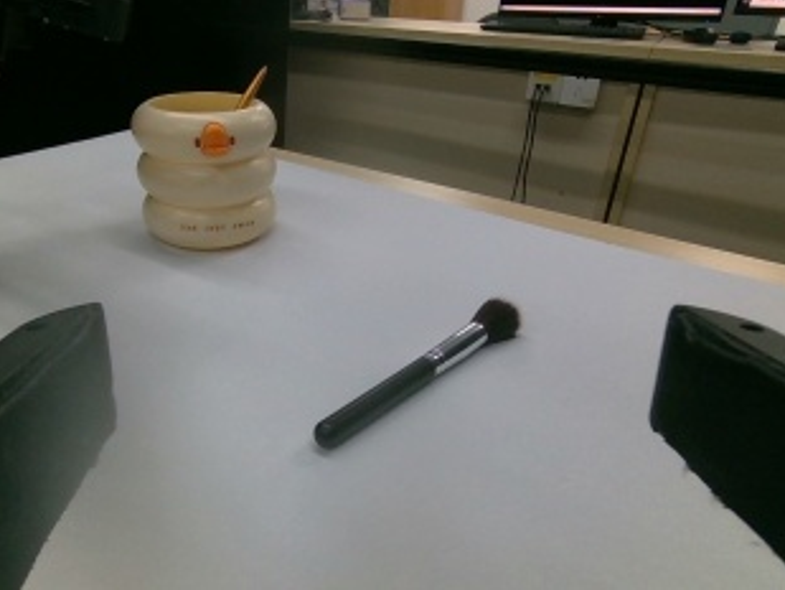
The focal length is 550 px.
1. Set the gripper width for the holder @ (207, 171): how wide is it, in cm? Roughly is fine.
10 centimetres
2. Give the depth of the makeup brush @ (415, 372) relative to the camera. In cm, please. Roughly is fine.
27 centimetres
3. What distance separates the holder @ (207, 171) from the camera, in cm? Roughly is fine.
37 centimetres
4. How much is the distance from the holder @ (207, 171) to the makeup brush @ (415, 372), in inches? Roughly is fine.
8 inches
